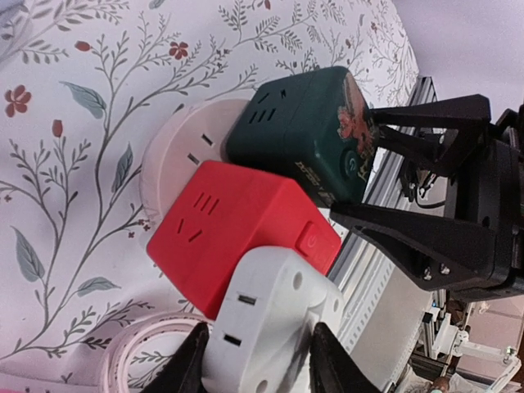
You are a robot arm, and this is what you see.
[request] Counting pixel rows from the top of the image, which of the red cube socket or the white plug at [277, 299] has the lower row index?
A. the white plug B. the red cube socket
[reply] B
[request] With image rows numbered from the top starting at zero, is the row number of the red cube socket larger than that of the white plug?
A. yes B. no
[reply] B
